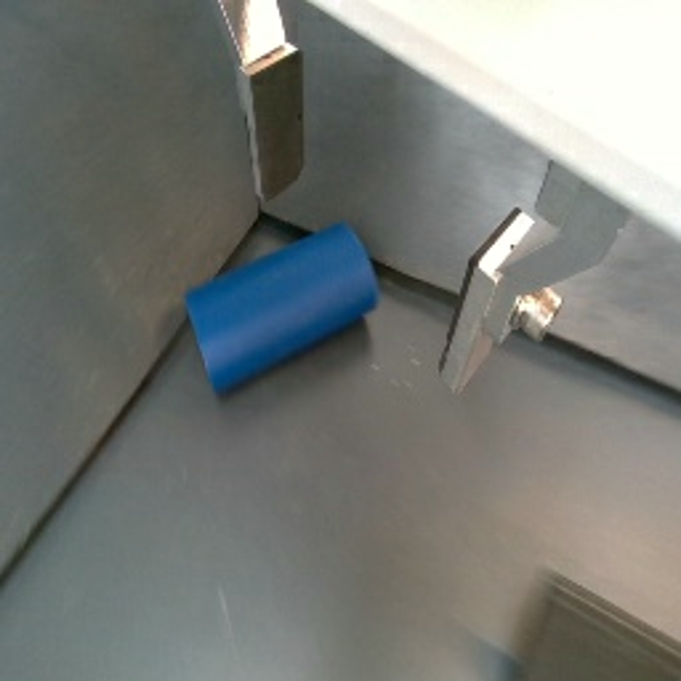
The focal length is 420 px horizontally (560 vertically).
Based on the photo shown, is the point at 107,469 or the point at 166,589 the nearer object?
the point at 166,589

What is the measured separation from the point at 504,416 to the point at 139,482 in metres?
0.19

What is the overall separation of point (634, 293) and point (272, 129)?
8.22 inches

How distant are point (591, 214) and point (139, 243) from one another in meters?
0.22

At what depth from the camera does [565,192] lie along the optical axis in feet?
0.30

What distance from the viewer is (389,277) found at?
10.97 inches

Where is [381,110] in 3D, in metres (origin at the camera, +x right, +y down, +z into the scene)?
(0.032, -0.112, 0.266)

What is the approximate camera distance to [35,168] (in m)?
0.20

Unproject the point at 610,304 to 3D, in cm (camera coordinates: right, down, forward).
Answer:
(15.8, -1.7, 23.4)

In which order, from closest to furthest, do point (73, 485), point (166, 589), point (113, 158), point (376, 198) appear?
point (166, 589), point (73, 485), point (113, 158), point (376, 198)

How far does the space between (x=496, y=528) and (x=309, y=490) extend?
90 mm

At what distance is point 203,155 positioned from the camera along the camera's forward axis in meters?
0.27

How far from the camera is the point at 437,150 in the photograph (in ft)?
0.84

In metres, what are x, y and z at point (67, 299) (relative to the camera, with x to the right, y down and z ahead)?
(-0.131, -0.016, 0.205)

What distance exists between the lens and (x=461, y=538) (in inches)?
7.69

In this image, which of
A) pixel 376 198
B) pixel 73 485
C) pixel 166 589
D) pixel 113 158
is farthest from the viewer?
pixel 376 198

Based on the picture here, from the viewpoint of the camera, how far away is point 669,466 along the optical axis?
21.5 cm

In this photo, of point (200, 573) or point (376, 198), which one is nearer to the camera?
point (200, 573)

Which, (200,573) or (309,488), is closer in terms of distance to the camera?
(200,573)

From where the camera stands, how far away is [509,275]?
0.357 feet

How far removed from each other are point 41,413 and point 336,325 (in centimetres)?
14.9

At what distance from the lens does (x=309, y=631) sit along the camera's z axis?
0.17 metres

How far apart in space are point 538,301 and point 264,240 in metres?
0.21
